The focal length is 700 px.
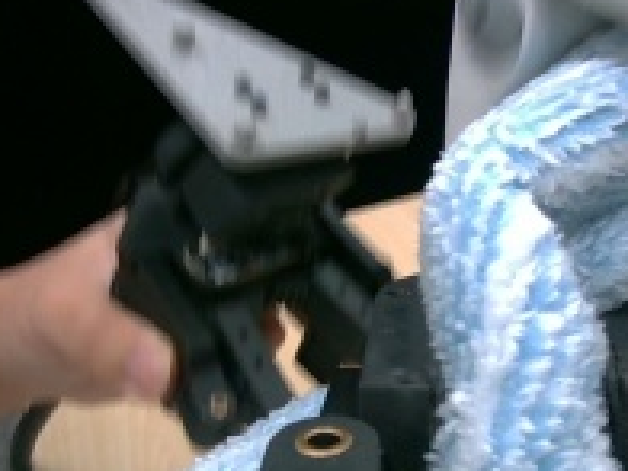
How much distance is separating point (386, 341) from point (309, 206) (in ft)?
0.478

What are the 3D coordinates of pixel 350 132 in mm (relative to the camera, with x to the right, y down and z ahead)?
(11, -30, 208)

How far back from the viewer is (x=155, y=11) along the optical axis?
8.31 inches

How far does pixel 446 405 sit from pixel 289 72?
0.506 ft

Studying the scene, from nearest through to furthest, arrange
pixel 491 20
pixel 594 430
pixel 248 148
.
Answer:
1. pixel 594 430
2. pixel 491 20
3. pixel 248 148

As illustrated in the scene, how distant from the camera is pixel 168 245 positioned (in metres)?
0.220

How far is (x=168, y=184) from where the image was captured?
215 millimetres

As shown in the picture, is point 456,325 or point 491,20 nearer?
point 456,325

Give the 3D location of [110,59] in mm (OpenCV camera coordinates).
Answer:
(-318, -280, 1213)

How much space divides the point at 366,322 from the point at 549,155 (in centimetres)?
15.1

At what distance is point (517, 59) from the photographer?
0.363 ft

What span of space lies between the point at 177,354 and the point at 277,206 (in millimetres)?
52

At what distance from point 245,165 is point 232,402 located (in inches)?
2.61

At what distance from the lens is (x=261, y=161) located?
0.199 metres

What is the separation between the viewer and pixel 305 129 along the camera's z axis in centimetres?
20.2

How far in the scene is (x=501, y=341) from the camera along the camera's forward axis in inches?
2.90

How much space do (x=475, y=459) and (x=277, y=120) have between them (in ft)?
0.476

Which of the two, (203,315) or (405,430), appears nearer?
(405,430)

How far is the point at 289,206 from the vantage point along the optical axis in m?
0.220

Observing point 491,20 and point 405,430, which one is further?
point 491,20

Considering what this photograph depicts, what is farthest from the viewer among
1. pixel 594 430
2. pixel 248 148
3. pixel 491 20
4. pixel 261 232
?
pixel 261 232

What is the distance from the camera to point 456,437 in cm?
7.2

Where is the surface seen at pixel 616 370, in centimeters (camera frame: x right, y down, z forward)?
(3.5, 1.5, 7.5)
